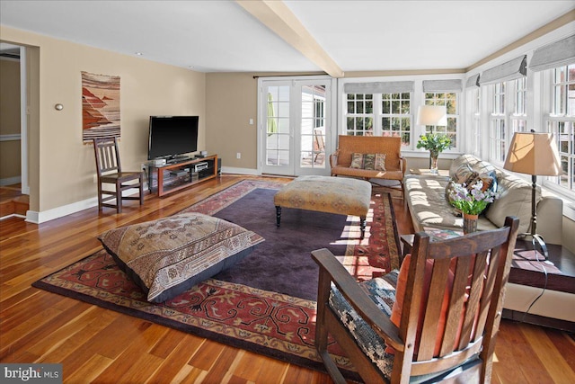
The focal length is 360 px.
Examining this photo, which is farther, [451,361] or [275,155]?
[275,155]

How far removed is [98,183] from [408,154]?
521 centimetres

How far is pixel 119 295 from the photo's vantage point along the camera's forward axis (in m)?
2.53

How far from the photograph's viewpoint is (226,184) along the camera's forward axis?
6613 mm

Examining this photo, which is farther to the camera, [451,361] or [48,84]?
[48,84]

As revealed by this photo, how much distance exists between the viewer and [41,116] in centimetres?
421

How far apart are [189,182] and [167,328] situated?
4.53 meters

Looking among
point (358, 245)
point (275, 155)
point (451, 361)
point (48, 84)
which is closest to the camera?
point (451, 361)

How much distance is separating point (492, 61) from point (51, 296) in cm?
556

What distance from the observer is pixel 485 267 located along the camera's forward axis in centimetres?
124

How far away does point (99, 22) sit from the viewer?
3682 mm

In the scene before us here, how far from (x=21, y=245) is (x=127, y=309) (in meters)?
1.97

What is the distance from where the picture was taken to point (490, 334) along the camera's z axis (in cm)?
134

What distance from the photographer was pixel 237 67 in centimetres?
680

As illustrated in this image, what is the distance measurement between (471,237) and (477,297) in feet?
0.89

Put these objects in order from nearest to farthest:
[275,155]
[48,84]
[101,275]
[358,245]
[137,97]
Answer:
1. [101,275]
2. [358,245]
3. [48,84]
4. [137,97]
5. [275,155]

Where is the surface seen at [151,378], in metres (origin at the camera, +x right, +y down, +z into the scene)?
(-0.67, 0.91, 1.76)

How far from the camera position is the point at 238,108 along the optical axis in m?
7.64

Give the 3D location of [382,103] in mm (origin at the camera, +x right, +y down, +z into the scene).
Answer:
(1829, -1699, 6945)

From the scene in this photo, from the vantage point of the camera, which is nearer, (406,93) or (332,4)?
(332,4)

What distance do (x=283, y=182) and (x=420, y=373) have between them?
5.83 meters

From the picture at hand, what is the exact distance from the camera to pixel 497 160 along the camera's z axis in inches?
193

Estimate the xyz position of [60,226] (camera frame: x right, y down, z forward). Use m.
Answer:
(-2.61, 0.39, 4.14)
